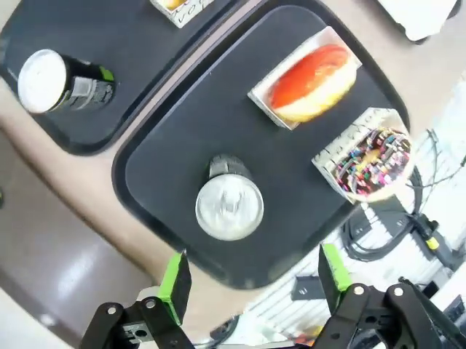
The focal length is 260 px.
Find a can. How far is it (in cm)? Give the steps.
Location: (228, 201)
Edges: (200, 188), (263, 211)
Size in pixels = √((263 − 200)² + (211 − 188)²) = 67 px
Real size ≈ 5.0 cm
Depth = focal length × real size / size in pixels = 260 × 5.0 / 67 = 19.4 cm
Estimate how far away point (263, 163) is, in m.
0.31
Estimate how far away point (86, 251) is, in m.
0.33
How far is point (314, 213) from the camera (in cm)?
33.0
